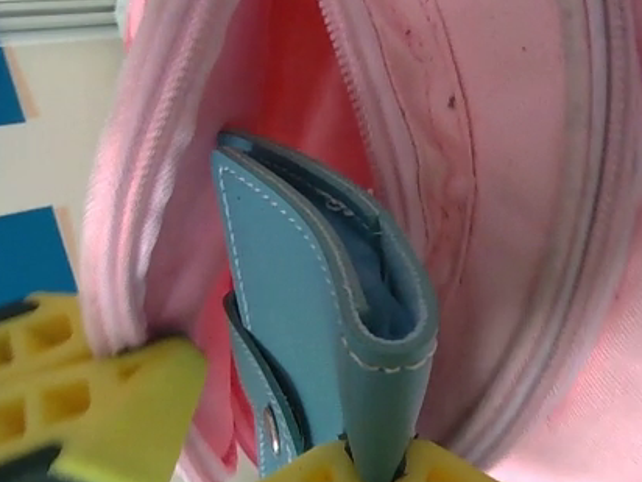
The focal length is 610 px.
The Euclidean distance from the spot at pixel column 387, row 398 to the teal case @ column 293, row 290 measures four centimetres.
The depth of the spot at pixel column 102, row 376 is fourteen centimetres.
The camera depth at the teal case @ column 293, row 290 is eleven centimetres.
The spot at pixel column 404, row 279 lies at roughly eight centimetres from the camera.
Measured point to point, the spot at pixel column 3, row 233 and the spot at pixel column 413, row 464 are seventy-seven centimetres apart.
